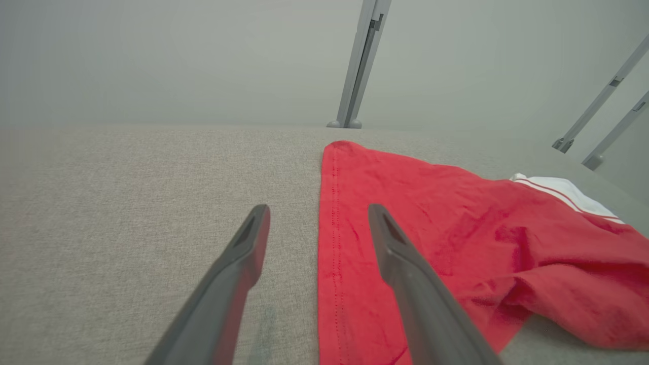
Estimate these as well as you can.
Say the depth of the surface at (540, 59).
0.74 metres

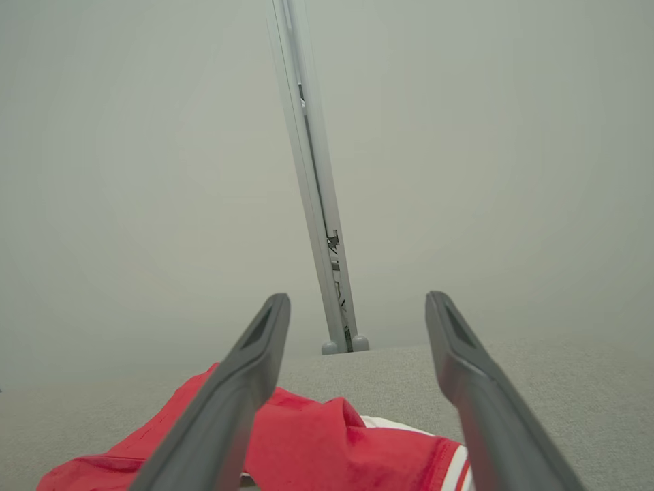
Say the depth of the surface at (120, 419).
0.40 metres

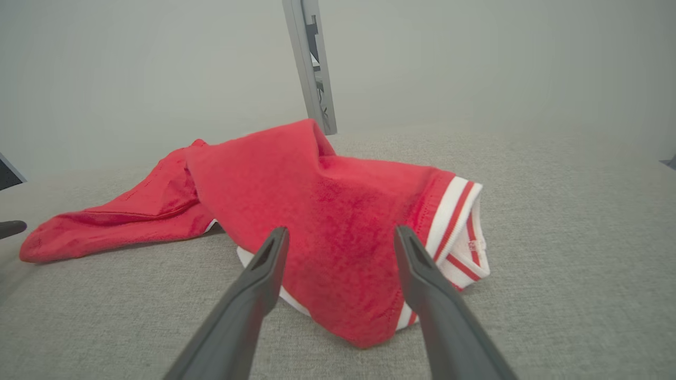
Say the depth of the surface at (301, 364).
0.12 metres

